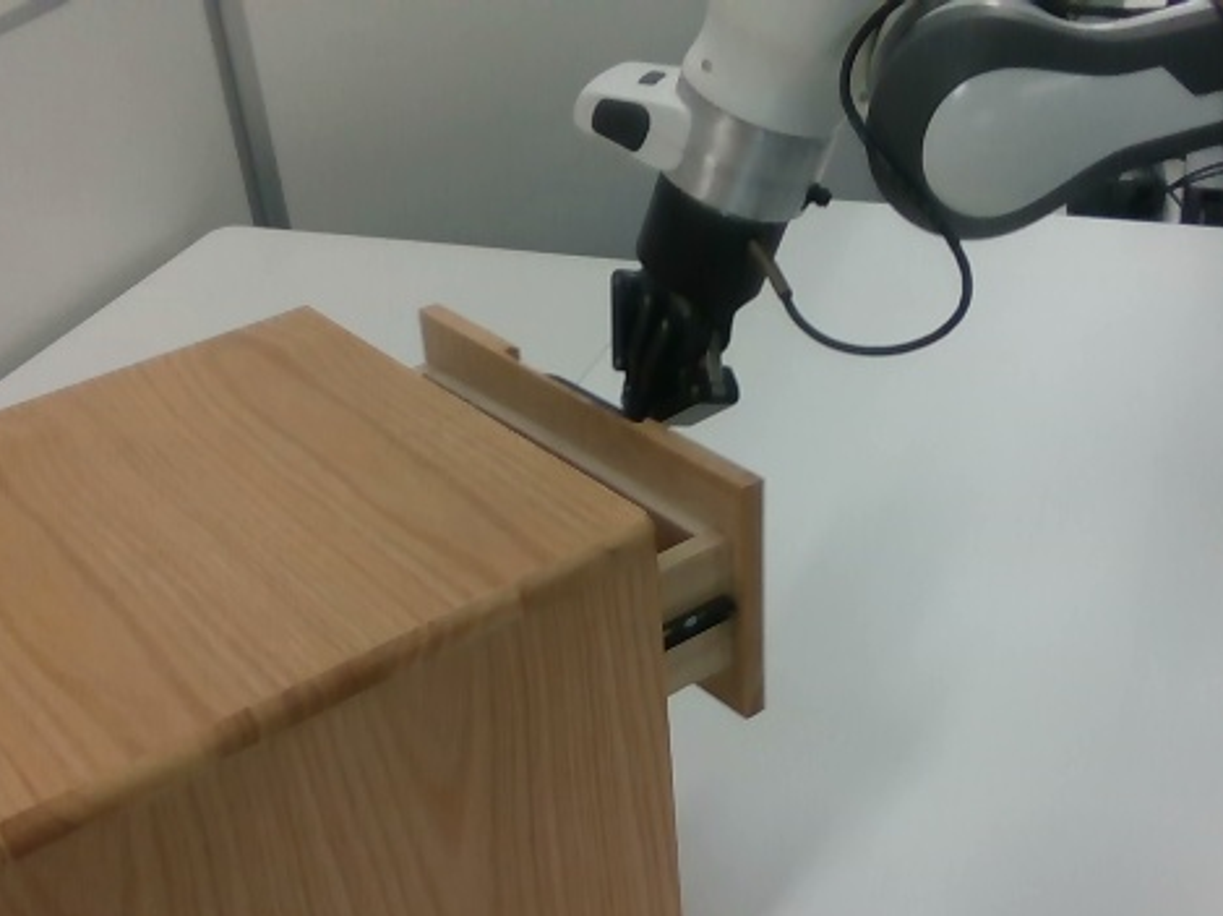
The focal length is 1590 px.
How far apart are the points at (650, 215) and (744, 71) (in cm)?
10.3
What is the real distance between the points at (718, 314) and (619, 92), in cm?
12.6
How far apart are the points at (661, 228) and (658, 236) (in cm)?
0.5
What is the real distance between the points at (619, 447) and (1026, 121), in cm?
33.3
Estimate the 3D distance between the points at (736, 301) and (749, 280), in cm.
1.3
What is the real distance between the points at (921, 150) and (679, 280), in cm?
18.0
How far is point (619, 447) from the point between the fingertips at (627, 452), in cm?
1.4
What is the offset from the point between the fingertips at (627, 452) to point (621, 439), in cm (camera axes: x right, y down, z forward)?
-0.3, -0.6, -1.7
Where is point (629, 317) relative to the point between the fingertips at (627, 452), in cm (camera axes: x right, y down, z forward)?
0.2, -7.7, -2.5
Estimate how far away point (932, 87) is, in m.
0.69
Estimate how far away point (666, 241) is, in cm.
84.3
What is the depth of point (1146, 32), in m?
0.69
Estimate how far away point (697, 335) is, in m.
0.87
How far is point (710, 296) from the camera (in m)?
0.85
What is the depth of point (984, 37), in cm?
68.8
